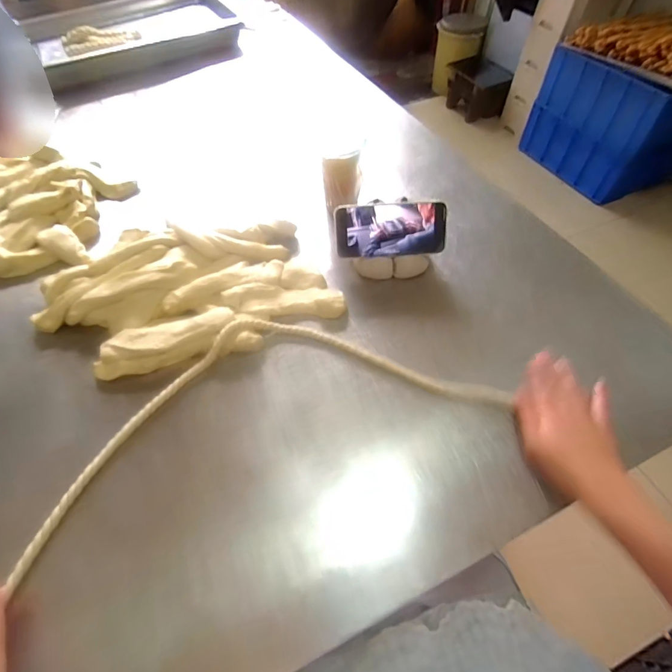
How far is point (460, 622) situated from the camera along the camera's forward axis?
469 mm

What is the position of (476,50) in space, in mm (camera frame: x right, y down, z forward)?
(746, -1525, 2128)

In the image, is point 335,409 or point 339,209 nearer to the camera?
point 335,409

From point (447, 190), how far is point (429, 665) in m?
0.667

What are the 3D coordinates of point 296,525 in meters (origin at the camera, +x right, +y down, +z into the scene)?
(-0.041, 0.191, 0.404)

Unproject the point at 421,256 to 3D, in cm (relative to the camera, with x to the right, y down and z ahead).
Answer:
(12.3, -11.6, 58.2)

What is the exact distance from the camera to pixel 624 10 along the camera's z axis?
5.761ft

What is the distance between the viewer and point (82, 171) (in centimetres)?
71.0

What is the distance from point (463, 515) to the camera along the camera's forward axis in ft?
1.367

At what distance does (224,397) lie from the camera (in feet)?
1.590

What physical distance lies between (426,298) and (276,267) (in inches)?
8.76

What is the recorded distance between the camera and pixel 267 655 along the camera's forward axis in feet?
1.132

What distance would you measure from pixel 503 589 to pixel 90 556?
540 millimetres

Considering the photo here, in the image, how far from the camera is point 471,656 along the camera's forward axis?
1.478ft

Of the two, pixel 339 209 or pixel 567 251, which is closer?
pixel 339 209

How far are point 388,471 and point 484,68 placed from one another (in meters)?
2.384

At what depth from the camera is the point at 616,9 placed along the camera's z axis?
69.82 inches

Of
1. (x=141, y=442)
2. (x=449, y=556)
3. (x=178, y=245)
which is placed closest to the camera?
(x=449, y=556)

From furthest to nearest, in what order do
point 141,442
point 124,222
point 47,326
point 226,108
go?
point 226,108, point 124,222, point 47,326, point 141,442

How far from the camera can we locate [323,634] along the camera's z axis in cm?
35.9

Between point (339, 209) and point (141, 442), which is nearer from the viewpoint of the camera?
point (141, 442)

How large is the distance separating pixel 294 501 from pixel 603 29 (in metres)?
2.060

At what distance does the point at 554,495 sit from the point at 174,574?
0.384m
